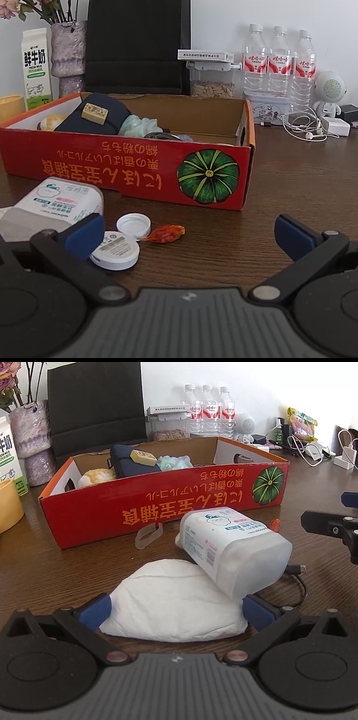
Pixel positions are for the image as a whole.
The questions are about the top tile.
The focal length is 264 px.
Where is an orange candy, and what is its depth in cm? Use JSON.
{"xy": [167, 232], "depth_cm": 21.5}
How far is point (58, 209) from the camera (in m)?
0.18
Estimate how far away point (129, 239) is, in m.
0.20
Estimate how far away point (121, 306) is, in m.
0.05
